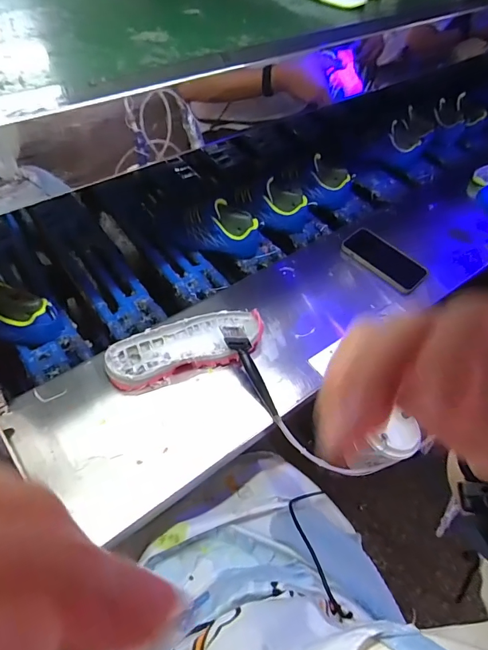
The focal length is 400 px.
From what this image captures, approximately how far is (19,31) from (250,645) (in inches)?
26.87

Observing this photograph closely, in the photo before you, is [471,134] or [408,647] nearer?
[408,647]

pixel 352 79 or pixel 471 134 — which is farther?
pixel 471 134

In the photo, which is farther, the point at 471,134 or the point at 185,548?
the point at 471,134

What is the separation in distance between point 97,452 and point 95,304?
0.936ft

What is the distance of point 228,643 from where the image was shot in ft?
1.07

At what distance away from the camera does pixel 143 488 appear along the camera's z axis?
0.50 meters

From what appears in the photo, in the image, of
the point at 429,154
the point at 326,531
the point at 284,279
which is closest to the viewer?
the point at 326,531

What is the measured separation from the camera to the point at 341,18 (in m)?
0.62

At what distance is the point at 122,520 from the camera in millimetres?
473

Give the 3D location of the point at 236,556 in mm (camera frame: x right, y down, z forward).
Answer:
(-10, 328, 562)

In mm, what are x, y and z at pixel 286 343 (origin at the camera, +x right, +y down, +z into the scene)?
(72, 31, 672)

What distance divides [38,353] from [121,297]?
170mm

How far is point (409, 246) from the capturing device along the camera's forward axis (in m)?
0.87

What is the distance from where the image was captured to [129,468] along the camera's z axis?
0.52 m

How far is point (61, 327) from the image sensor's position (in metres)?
0.67

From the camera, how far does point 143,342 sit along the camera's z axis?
2.008 feet

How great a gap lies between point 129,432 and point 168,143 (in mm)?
679

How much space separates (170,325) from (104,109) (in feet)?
1.87

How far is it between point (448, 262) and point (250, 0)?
0.60 metres

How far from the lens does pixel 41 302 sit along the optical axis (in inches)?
24.01

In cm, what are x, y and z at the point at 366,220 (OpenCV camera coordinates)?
(28.6, -24.3, 92.5)

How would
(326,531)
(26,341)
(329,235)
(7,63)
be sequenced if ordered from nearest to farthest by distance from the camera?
(7,63)
(326,531)
(26,341)
(329,235)
